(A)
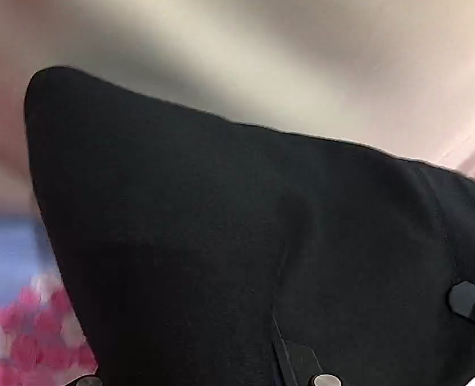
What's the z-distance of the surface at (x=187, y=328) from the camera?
8.3 centimetres

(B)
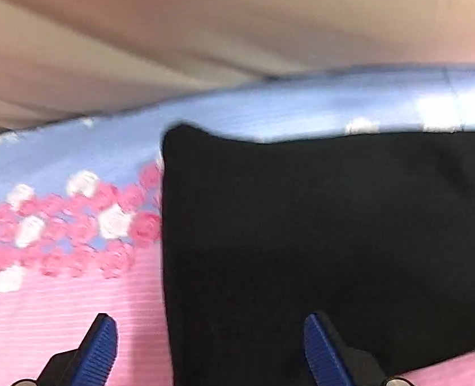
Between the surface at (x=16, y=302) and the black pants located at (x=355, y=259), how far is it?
28.4 centimetres

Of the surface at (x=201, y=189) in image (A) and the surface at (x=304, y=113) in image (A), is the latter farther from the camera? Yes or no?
yes

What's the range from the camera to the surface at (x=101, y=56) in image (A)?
17.4 centimetres

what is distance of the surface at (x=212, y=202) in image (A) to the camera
11.9 centimetres

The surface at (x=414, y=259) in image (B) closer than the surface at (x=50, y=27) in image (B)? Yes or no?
yes

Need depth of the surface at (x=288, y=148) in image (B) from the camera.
29.8 centimetres

